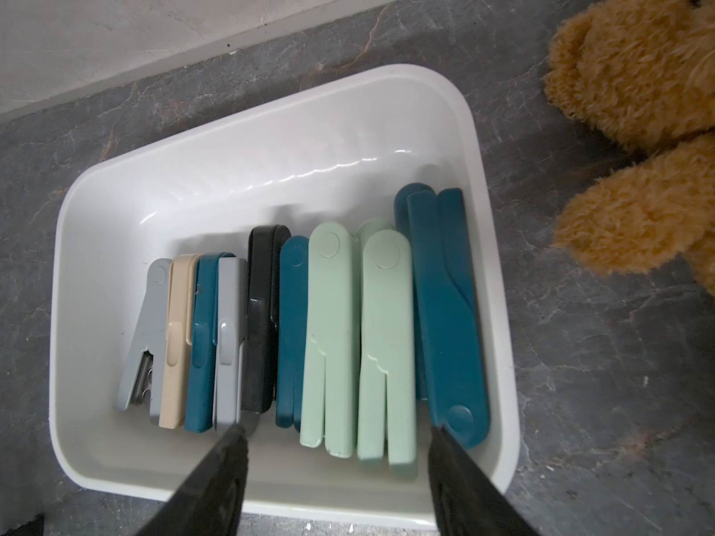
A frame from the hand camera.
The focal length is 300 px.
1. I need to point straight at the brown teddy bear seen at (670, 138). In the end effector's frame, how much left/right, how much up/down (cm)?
The sideways and vertical offset from the gripper's axis to the brown teddy bear seen at (670, 138) is 17.7 centimetres to the right and 7.4 centimetres up.
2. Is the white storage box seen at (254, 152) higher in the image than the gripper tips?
Yes.
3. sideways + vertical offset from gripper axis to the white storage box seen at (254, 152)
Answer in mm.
Aligning the claw with the white storage box seen at (254, 152) in the gripper's own frame takes 72 millimetres to the left and 58 millimetres up.
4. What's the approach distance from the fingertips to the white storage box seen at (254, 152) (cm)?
19.1 centimetres along the approach axis.
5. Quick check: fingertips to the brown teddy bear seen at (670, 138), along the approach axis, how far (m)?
Still 0.114 metres.
